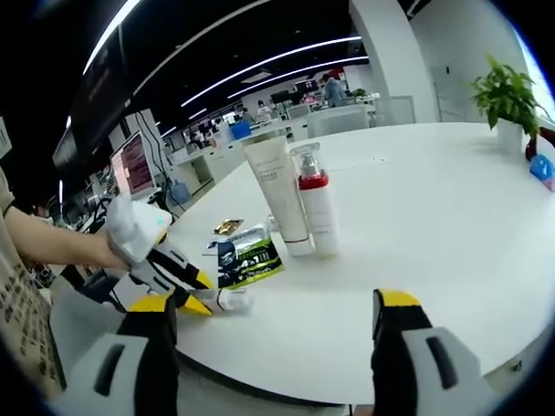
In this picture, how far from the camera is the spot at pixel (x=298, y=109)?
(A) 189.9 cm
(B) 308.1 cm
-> (B)
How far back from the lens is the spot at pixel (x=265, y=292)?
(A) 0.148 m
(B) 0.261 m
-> (B)
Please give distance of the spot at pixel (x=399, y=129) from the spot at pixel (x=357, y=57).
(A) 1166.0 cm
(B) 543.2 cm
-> (B)
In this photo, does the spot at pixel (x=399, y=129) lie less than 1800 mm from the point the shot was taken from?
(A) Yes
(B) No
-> (A)
